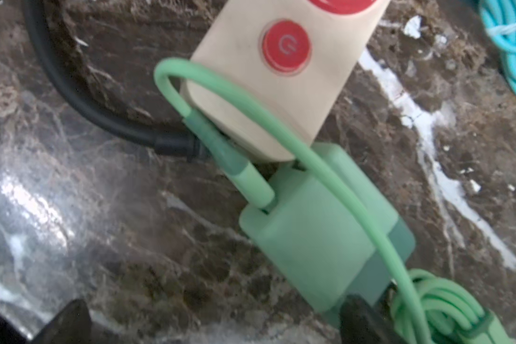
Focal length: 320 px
(1) Starting from the current fingertip position, how should the arm move in the gripper frame to reach the green adapter seen at column 309, row 235?
Solution: Right by 2.9 cm, up by 1.8 cm, forward by 1.2 cm.
